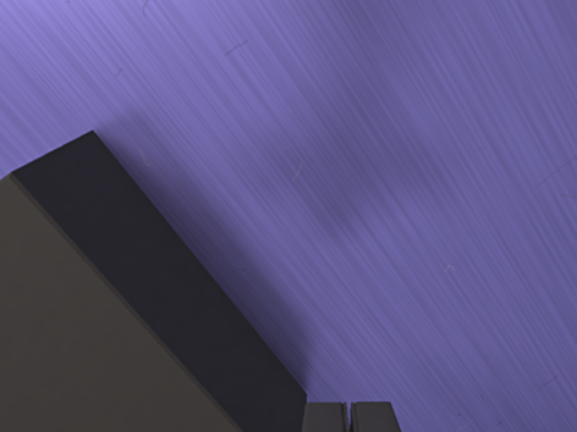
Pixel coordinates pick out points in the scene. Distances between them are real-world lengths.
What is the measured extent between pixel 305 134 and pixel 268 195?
0.023 m

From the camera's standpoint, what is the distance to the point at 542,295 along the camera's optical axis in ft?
0.564

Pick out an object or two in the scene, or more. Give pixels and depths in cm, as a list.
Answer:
- box (93, 360): 13.6 cm

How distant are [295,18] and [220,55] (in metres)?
0.023

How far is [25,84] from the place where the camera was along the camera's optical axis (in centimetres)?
15.8

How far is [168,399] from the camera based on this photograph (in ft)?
0.458

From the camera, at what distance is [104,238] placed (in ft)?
0.446

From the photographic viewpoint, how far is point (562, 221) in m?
0.162

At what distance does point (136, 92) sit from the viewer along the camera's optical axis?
0.513 ft

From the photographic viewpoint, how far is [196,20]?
0.485 ft

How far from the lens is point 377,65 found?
149 mm

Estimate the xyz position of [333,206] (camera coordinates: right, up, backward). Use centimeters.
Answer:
(1.4, 0.3, -16.5)

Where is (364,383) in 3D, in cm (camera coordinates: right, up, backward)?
(2.8, -6.2, -19.0)
